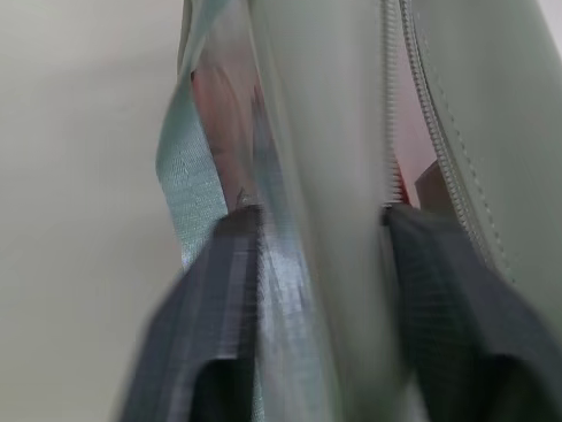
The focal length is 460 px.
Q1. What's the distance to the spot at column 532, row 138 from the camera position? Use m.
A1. 0.093 m.

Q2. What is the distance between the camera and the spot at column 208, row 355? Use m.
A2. 0.059 m.

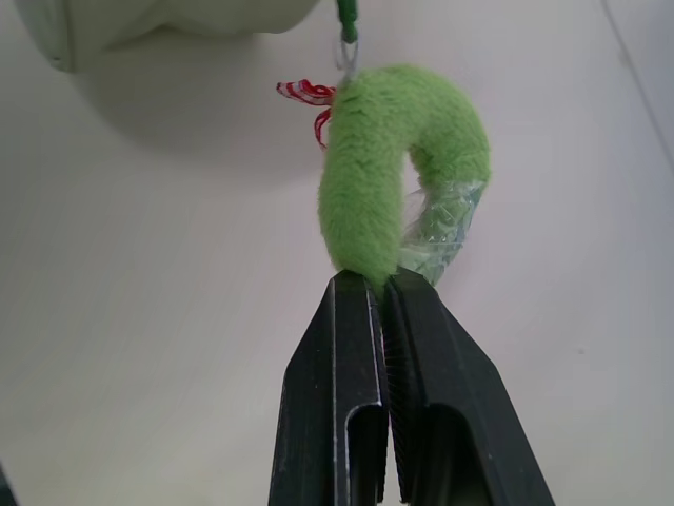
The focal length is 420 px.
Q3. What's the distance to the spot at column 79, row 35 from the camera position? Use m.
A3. 0.135 m.

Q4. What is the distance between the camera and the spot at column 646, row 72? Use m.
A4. 0.292 m.

